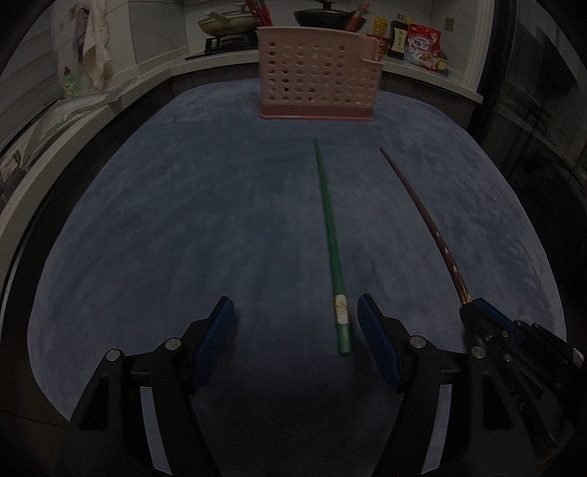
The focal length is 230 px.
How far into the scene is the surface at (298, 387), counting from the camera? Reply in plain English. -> From the lens, the surface at (298, 387) is about 11.3 cm away.
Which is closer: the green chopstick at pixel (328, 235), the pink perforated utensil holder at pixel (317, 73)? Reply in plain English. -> Between the green chopstick at pixel (328, 235) and the pink perforated utensil holder at pixel (317, 73), the lens is nearest to the green chopstick.
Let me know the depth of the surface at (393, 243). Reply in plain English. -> The distance from the camera to the surface at (393, 243) comes out to 17.8 cm.
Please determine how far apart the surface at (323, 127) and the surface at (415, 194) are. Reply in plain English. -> The estimated distance from the surface at (415, 194) to the surface at (323, 127) is 16.1 cm.
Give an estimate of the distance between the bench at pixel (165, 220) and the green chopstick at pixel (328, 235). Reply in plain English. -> The bench at pixel (165, 220) and the green chopstick at pixel (328, 235) are 14.5 cm apart.
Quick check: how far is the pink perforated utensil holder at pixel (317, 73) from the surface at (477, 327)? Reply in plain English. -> distance from the pink perforated utensil holder at pixel (317, 73) to the surface at (477, 327) is roughly 34.0 cm
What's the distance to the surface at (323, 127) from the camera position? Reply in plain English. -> The scene depth at the surface at (323, 127) is 29.4 cm.
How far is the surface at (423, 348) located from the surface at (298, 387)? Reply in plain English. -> The surface at (298, 387) lies at a distance from the surface at (423, 348) of about 8.0 cm.
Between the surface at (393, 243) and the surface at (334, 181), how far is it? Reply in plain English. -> Between the surface at (334, 181) and the surface at (393, 243), the distance is 8.6 cm.
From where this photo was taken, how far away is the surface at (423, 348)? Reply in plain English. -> As far as I can tell, the surface at (423, 348) is 6.9 cm from the camera.
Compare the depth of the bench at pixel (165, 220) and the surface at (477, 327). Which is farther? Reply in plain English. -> Looking at the bench at pixel (165, 220) and the surface at (477, 327), the one further back is the bench at pixel (165, 220).
